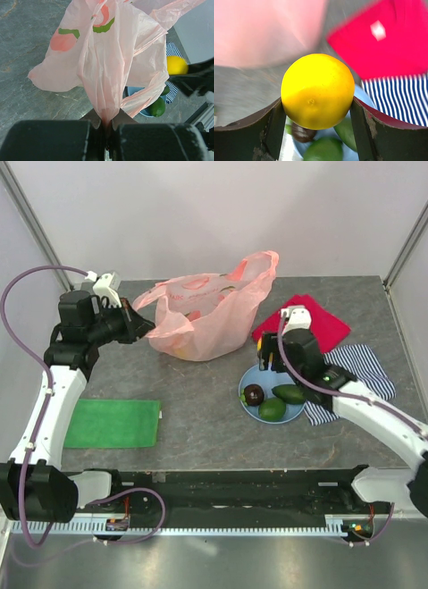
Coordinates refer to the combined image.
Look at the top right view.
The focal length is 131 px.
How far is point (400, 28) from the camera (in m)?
0.315
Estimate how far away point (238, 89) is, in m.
0.363
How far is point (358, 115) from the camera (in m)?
0.114
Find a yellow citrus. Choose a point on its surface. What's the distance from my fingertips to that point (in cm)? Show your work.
Where the fingertips would meet: pixel (318, 99), depth ≈ 14.9 cm
Yellow citrus: pixel (317, 90), depth ≈ 11.3 cm
Forward = object depth - fingertip depth = 11.3 - 14.9 = -3.6 cm
Right of the fingertips ≈ 0.0 cm
Down from the fingertips ≈ -1.2 cm
Straight-line distance = √(forward² + right² + down²) = √((-3.6)² + 0.0² + (-1.2)²) = 3.8 cm
